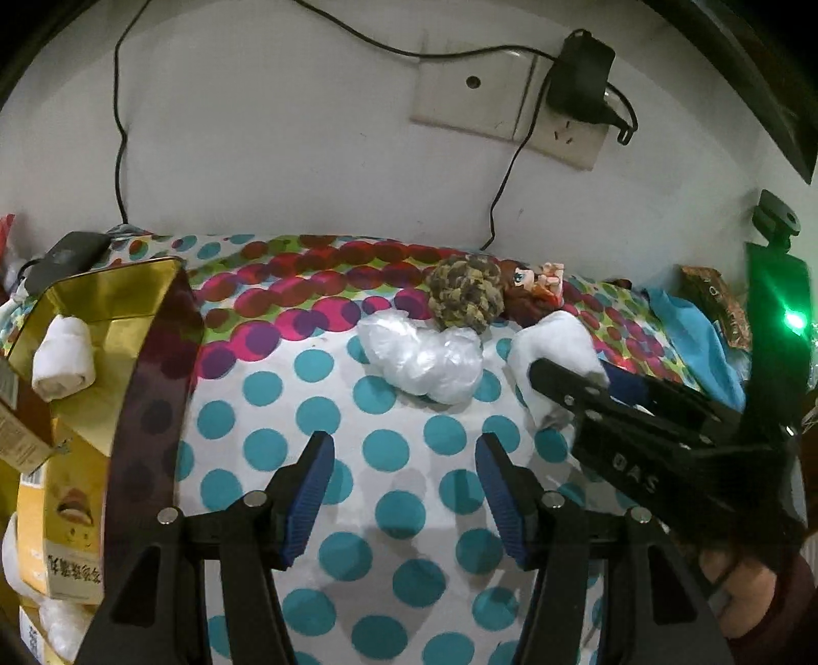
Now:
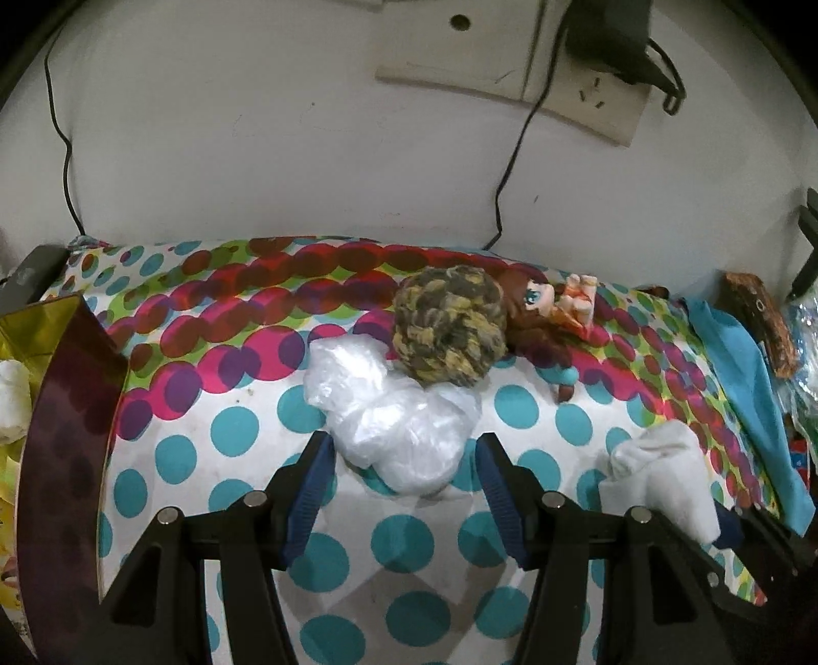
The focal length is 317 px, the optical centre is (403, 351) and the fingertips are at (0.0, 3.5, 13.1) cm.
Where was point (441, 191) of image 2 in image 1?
[452, 205]
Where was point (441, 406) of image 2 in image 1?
[465, 341]
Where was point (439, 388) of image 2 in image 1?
[461, 331]
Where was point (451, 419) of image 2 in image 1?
[473, 345]
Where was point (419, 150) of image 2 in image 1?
[437, 174]
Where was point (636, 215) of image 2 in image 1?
[598, 221]
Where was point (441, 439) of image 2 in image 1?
[470, 358]
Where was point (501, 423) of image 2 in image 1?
[502, 361]
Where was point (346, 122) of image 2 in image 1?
[385, 150]
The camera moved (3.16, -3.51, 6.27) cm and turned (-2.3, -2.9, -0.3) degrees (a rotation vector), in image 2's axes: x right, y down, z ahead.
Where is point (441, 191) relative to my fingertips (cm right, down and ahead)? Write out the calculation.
Match in image 1: (452, 205)
Lens distortion: noticeable, but triangulation still works here
With the camera's turn undone = (452, 205) rotated by (2.3, 2.9, 0.3) degrees = (471, 188)
Shift in x = 471 - 441 = 30 px
Pixels from centre = 471 - 403 = 68 px
Depth = (focal length * move right - pixels from centre * move ahead) / shift = (317 * 3.16 - 68 * 6.27) / 30 = (1001.72 - 426.36) / 30 = 575.36 / 30 = 19.2 cm
Right of the camera: about 2.5 cm
Down from the camera: about -10.8 cm
From the fingertips = (right, down, depth) - fingertips = (2.5, -10.8, 19.2) - (0.0, 3.5, 13.1) = (2.5, -14.3, 6.1) cm
If I closed now, would that point be between the fingertips? no
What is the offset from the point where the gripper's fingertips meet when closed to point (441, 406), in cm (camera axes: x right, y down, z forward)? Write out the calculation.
Match in image 1: (465, 341)
Lens distortion: small
With the camera's turn undone = (465, 341) rotated by (2.3, 2.9, 0.3) degrees = (482, 328)
Shift in y = 328 - 406 = -78 px
Pixels from centre = 328 - 351 = -23 px
Depth = (focal length * move down - pixels from centre * move ahead) / shift = (317 * (-3.51) - (-23) * 6.27) / (-78) = (-1112.67 - (-144.21)) / (-78) = -968.46 / (-78) = 12.4 cm
Right of the camera = (x - centre x) * depth / focal length = (441 - 403) * 12.4 / 317 = 1.5 cm
Down from the camera = (y - centre y) * depth / focal length = (406 - 351) * 12.4 / 317 = 2.2 cm
From the fingertips = (right, down, depth) - fingertips = (1.5, 2.2, 12.4) - (0.0, 3.5, 13.1) = (1.5, -1.3, -0.7) cm
If I closed now, would that point be between the fingertips? maybe
